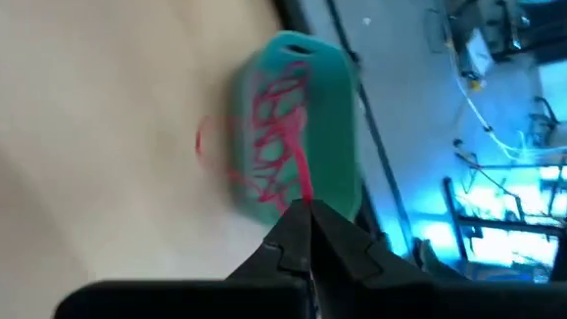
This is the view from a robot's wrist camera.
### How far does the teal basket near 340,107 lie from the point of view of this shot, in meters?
It's 0.312 meters away.

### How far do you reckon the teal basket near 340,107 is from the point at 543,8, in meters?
My estimate is 3.523 meters.

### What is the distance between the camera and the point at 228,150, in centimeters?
Somewhere near 28.2 centimeters.

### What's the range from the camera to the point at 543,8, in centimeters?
279.5 centimeters from the camera.

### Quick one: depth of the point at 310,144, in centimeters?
Somewhere near 32.8 centimeters.

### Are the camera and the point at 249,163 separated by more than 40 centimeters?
No.

